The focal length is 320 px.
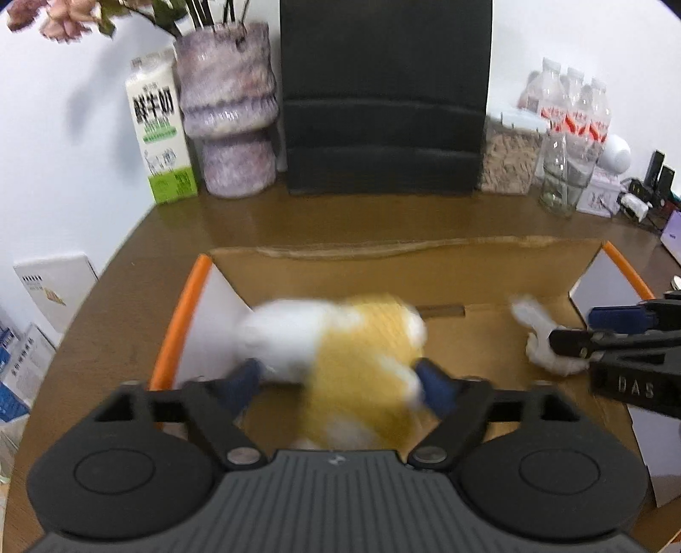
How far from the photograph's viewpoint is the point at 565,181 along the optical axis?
1.206 feet

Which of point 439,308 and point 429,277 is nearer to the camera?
point 429,277

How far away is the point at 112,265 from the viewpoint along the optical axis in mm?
320

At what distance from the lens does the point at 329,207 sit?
0.392m

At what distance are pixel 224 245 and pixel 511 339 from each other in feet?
0.986

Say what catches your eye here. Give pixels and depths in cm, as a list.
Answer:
- black box (383, 98): 33.5 cm
- tissue (540, 340): 19.7 cm
- open cardboard box (383, 251): 21.1 cm
- milk carton (159, 136): 36.4 cm

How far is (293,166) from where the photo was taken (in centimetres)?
39.2

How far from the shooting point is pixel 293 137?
36.8 cm

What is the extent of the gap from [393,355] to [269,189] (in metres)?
0.355

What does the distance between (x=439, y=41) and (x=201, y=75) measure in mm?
285

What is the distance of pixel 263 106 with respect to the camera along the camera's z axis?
0.350 metres

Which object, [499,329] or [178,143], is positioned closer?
[499,329]

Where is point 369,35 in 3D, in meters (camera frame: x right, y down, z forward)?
(0.037, -0.288, 0.283)

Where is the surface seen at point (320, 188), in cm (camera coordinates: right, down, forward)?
(-2.4, -12.8, 41.0)

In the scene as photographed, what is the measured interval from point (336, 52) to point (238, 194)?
0.759 feet

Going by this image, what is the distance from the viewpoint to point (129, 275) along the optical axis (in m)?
0.303

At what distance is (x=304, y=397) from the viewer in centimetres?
20.0

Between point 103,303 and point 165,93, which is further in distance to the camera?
point 165,93
